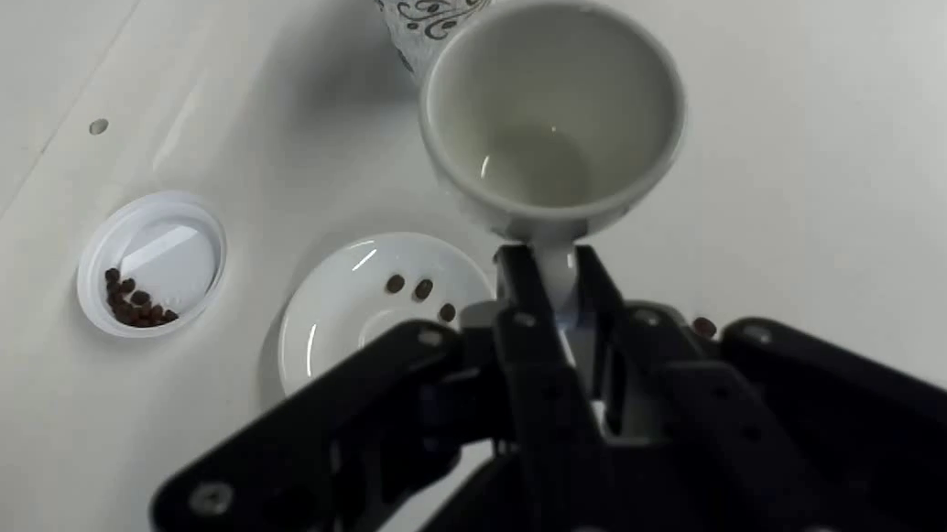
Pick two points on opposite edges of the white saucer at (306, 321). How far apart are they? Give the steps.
Real size ≈ 11.3 cm
Edges: (278, 335), (470, 258)
Size in the image = √((470 − 278)² + (335 − 258)²) = 207 px
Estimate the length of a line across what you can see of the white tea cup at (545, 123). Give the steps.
Real size ≈ 6.2 cm
Edges: (486, 224), (613, 11)
Size in the image = √((613 − 486)² + (224 − 11)²) = 248 px
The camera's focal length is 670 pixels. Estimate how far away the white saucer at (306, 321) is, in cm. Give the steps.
Depth = focal length × real size ÷ size in the image = 670 × 11.3 ÷ 207 = 36.6 cm
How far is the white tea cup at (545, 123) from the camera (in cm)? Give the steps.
Depth = focal length × real size ÷ size in the image = 670 × 6.2 ÷ 248 = 16.8 cm
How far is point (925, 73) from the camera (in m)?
0.397
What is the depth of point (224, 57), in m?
0.490
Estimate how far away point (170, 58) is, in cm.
49.7
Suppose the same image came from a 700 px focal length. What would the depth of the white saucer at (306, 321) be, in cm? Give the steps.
Depth = focal length × real size ÷ size in the image = 700 × 11.3 ÷ 207 = 38.2 cm
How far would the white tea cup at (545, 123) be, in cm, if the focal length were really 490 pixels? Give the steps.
Depth = focal length × real size ÷ size in the image = 490 × 6.2 ÷ 248 = 12.2 cm
